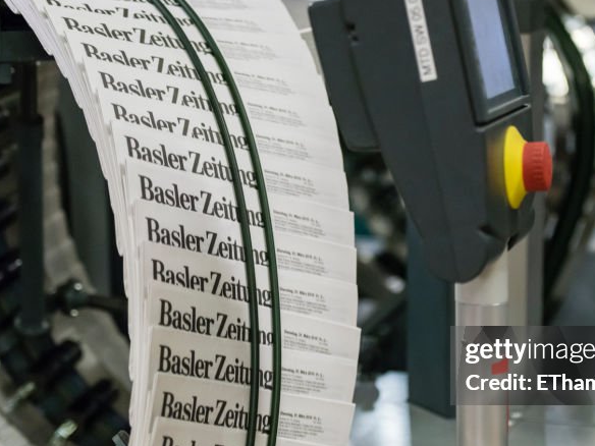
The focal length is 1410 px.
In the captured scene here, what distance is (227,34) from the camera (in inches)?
57.7

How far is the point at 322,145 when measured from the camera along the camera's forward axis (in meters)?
1.47

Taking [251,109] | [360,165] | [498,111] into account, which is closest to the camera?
[498,111]

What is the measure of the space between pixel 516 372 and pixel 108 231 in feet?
3.33

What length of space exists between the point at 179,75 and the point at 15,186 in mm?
722

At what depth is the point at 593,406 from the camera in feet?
6.03

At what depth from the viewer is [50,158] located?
6.94 feet

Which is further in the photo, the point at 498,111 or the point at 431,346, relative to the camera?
the point at 431,346

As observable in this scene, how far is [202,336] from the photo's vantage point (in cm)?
131

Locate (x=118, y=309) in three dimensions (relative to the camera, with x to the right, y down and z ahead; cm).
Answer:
(-25, 12, 200)

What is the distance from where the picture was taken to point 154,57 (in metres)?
1.36

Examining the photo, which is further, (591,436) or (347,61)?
(591,436)

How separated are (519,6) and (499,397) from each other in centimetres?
69

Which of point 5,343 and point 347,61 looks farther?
point 5,343

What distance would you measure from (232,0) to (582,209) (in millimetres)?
1210

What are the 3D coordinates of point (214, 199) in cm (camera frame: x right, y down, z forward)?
(-8, -2, 134)

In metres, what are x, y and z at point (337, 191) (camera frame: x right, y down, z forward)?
(0.04, -0.03, 1.45)

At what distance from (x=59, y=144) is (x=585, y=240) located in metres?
1.01

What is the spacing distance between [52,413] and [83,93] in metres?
0.73

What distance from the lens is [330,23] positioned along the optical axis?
1159 millimetres

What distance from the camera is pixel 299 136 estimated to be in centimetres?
146

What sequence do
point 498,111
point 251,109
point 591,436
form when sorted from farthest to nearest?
point 591,436 > point 251,109 > point 498,111

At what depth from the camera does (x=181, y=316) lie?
129cm
